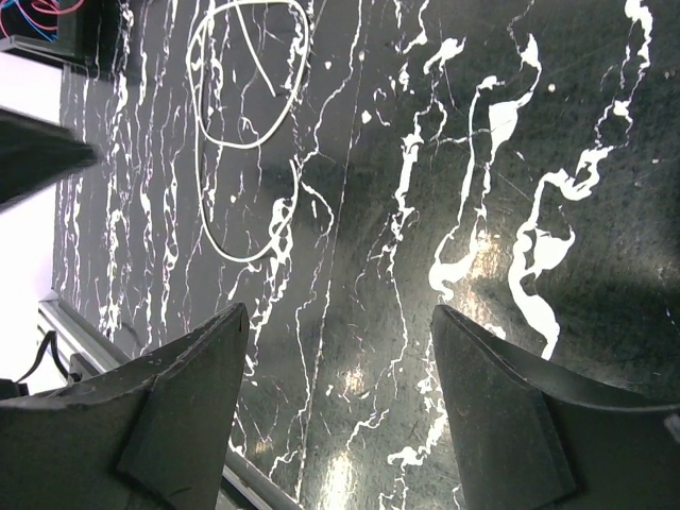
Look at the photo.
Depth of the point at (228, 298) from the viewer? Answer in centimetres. Roughly 33.0 centimetres from the viewpoint.
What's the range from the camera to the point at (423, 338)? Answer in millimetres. The depth is 215 millimetres.
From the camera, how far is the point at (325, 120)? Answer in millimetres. About 258 millimetres from the camera.
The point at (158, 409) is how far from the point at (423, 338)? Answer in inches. approx 6.2 inches
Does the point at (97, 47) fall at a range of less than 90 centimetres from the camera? yes
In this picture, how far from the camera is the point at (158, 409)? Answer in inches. Roughly 3.0 inches.
